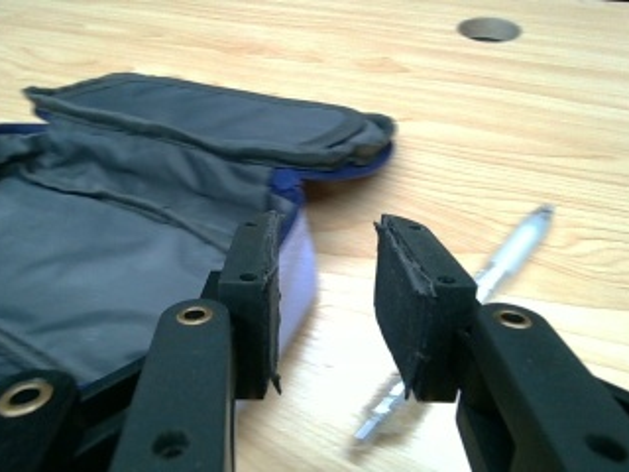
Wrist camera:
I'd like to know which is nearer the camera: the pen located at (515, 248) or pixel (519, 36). the pen located at (515, 248)
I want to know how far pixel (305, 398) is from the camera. around 160 millimeters
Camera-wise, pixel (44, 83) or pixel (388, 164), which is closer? pixel (388, 164)
